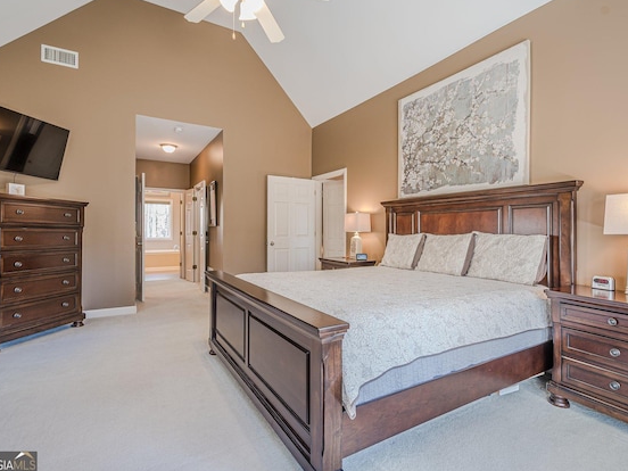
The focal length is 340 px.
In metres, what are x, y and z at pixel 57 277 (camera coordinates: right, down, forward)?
(-2.86, 0.46, 3.91)

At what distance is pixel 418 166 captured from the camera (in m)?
4.09

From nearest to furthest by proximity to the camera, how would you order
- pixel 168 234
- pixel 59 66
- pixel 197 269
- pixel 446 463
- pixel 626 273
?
pixel 446 463 → pixel 626 273 → pixel 59 66 → pixel 197 269 → pixel 168 234

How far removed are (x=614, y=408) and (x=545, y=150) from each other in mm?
2001

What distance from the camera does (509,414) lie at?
2.07 metres

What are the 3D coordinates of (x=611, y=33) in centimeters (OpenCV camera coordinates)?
(222, -151, 239)

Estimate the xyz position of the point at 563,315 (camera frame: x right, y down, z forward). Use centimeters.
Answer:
(166, 53, 216)

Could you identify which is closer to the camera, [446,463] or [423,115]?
[446,463]

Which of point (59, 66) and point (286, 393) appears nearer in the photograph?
point (286, 393)

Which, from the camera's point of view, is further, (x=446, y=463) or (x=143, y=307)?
(x=143, y=307)

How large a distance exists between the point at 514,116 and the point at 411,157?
52.3 inches

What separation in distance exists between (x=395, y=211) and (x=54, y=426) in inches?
146

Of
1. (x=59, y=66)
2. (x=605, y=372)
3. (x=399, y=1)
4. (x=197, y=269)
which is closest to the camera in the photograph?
(x=605, y=372)

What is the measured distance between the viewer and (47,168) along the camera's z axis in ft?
13.8

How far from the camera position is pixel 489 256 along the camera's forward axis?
2866 millimetres

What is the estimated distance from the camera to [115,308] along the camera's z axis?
4.76m

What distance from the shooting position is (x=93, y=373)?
2.76 m

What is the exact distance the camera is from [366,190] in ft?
16.5

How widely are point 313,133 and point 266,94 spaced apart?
42.6 inches

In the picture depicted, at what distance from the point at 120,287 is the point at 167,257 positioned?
511 cm

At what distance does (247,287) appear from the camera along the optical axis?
237 cm

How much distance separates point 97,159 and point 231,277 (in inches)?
125

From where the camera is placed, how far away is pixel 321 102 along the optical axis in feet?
18.8
